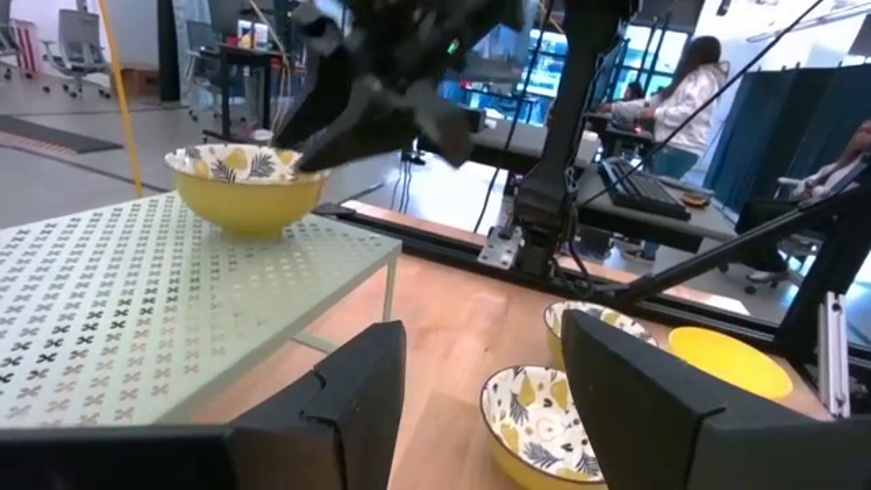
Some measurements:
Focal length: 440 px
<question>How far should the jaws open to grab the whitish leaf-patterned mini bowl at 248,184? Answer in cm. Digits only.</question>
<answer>9.7</answer>
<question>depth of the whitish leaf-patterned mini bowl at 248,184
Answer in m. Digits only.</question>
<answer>0.295</answer>
